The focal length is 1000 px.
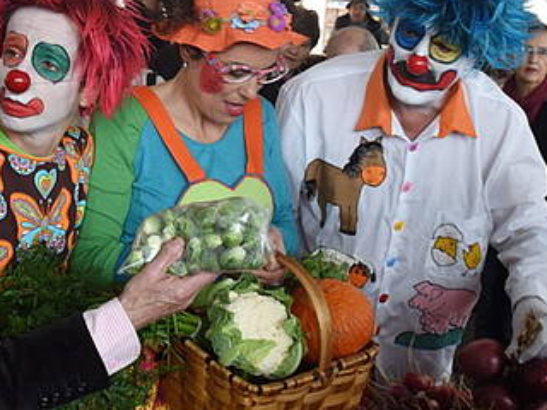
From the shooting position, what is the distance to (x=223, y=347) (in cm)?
198

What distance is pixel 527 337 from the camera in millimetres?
2540

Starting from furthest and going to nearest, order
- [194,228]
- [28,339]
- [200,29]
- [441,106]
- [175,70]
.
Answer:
[175,70] > [441,106] > [200,29] > [194,228] > [28,339]

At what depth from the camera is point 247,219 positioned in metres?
2.11

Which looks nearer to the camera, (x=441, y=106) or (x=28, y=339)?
(x=28, y=339)

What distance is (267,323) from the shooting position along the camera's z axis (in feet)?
6.54

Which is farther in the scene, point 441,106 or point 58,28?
point 441,106

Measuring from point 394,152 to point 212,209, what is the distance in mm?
1020

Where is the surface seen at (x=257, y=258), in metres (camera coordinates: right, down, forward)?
(-0.03, 0.11, 2.10)

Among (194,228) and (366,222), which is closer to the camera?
(194,228)

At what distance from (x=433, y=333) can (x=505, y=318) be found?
2138mm

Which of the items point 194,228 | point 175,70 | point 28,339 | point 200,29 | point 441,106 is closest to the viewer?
point 28,339

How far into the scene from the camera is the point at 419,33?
284cm

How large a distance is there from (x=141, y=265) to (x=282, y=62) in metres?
0.78

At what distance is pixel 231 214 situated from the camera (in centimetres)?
210

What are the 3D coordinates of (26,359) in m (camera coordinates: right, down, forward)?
(-0.43, 0.27, 1.72)

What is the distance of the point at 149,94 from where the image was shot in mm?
2567

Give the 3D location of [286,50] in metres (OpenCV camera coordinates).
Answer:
(0.03, -0.39, 2.58)

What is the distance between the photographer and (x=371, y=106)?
9.82ft

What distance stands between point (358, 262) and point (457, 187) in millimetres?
520

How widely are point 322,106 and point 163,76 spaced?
3.19 meters

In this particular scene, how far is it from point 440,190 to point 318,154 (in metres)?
0.38

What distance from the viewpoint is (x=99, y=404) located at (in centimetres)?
197
